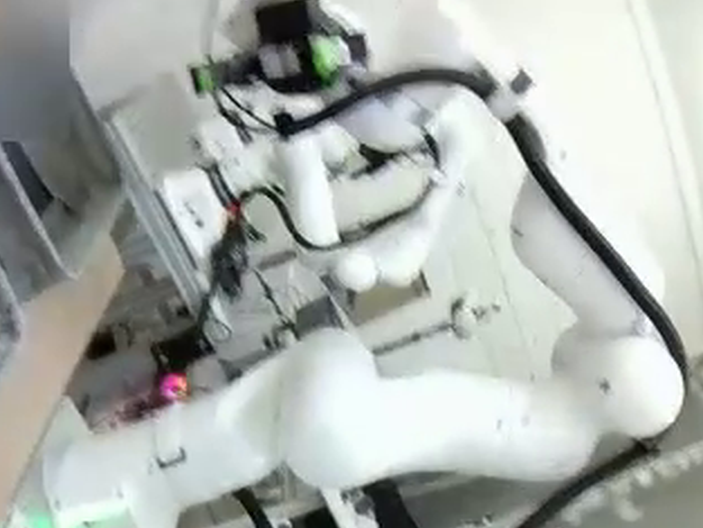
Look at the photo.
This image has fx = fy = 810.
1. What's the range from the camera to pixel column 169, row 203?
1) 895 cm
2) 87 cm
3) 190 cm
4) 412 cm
3)
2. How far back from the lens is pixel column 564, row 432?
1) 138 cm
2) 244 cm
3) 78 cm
3)
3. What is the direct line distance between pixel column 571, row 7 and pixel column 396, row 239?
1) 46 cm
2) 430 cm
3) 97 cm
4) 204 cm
4)
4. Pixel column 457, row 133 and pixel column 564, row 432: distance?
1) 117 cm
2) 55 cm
1)
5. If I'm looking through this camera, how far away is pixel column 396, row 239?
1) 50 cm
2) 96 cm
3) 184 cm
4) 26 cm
3)
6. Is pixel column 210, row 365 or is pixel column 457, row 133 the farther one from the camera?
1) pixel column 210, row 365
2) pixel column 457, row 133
1)
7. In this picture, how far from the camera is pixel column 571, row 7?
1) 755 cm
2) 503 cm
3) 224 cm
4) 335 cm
4)
